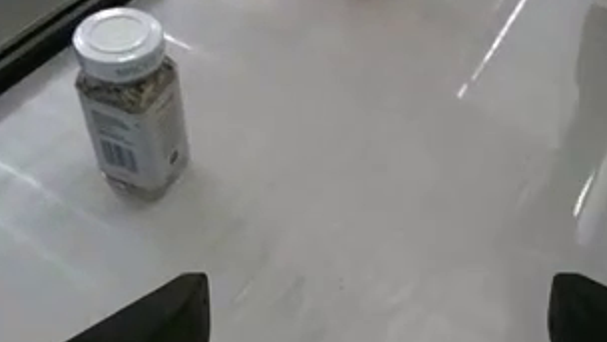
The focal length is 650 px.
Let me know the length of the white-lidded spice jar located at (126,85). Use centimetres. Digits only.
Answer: 11.0
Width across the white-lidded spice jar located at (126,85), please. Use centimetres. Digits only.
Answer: 5.3
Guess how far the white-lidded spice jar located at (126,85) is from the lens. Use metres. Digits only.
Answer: 0.330
